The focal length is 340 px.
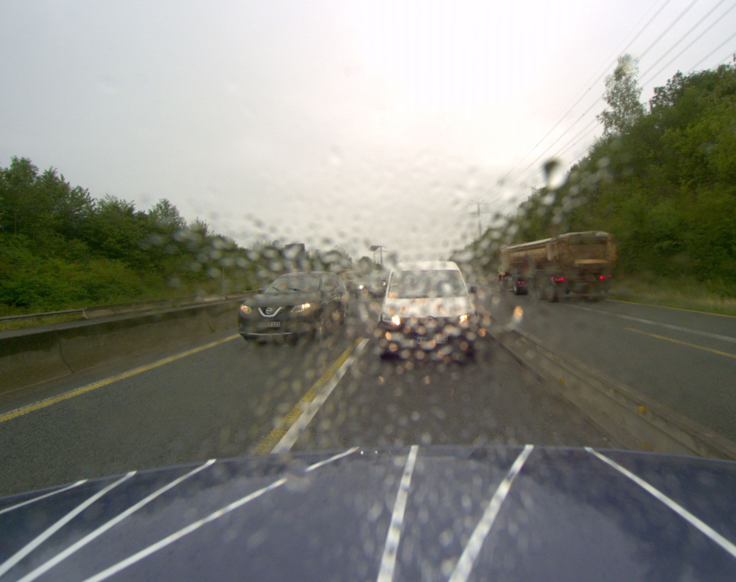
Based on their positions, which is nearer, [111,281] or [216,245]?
[111,281]

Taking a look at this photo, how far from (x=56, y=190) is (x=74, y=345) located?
138 ft

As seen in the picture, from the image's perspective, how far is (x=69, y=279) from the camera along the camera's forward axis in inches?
1272

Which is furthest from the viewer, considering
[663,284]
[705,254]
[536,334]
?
[663,284]

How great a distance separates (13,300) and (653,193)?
45.4m

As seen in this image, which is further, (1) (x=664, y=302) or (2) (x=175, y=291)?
(2) (x=175, y=291)

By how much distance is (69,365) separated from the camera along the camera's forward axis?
22.3 feet

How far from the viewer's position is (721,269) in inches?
464

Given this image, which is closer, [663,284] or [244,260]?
[663,284]

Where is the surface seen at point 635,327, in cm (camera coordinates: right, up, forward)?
(710, -98, 803)

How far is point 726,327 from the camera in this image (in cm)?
729

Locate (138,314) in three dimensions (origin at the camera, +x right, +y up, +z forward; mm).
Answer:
(-17695, -1755, 29974)

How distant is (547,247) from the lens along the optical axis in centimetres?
1423

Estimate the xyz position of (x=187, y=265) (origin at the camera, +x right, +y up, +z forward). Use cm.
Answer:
(-2376, 359, 5006)

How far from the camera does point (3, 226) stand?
113 feet

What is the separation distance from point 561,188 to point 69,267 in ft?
172

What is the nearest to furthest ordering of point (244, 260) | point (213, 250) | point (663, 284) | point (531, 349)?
point (531, 349) → point (663, 284) → point (213, 250) → point (244, 260)

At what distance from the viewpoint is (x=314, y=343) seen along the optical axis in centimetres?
821

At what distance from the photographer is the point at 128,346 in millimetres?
8020

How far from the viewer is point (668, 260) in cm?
1569

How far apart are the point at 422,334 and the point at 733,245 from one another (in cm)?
1519

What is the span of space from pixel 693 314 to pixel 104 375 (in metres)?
15.3

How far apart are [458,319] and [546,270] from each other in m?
12.8
